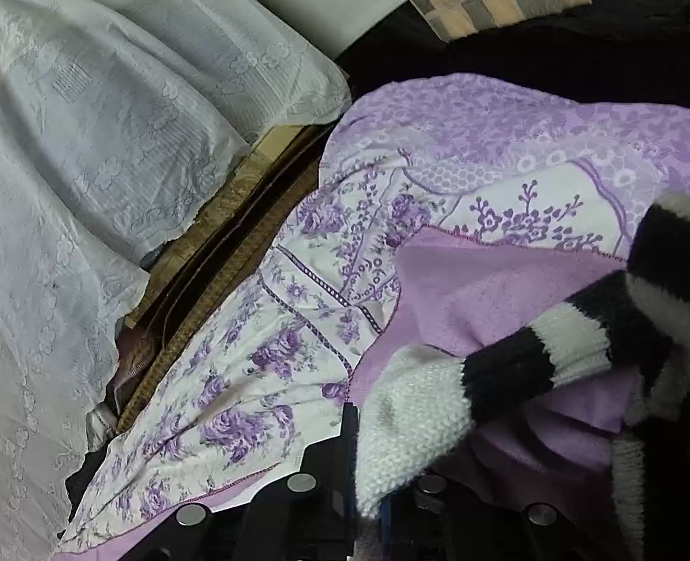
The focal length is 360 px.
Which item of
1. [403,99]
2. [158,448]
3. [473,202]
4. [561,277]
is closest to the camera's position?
[561,277]

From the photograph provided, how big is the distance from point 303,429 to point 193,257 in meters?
0.400

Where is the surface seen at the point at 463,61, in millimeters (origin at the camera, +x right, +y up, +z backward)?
(125, 249, -330)

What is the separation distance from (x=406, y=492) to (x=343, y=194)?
0.260m

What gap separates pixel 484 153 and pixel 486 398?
0.202 metres

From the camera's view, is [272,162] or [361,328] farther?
[272,162]

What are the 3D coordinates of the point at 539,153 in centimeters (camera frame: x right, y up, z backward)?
(12.0, 8.4, -19.2)

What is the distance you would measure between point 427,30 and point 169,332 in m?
0.606

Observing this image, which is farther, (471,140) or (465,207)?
(471,140)

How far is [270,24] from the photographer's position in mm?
472

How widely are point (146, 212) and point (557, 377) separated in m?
0.534

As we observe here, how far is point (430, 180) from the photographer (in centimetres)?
24.8

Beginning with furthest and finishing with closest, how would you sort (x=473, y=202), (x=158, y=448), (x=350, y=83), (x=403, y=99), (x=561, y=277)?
(x=350, y=83) → (x=403, y=99) → (x=158, y=448) → (x=473, y=202) → (x=561, y=277)

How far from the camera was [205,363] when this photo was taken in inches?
12.28

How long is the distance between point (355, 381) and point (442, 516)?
124mm

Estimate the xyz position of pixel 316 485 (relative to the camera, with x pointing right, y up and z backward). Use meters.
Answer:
(-0.007, -0.047, -0.073)

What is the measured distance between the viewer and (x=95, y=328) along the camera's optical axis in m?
0.473

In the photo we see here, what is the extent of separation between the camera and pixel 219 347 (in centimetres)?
30.6

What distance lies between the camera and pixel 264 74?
519 millimetres

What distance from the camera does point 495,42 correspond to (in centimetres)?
27.1

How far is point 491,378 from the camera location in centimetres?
7.7

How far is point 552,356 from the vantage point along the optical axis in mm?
72

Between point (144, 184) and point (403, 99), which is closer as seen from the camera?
point (403, 99)
